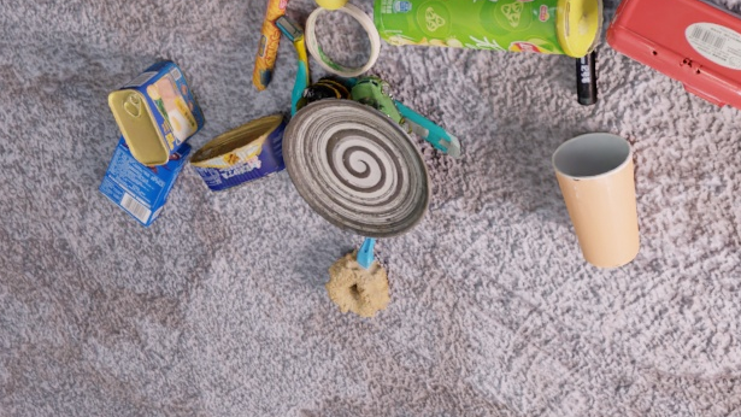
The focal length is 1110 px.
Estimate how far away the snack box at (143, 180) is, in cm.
143.4
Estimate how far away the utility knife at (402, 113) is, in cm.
120.7
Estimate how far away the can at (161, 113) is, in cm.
132.6
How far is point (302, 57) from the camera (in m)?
1.216
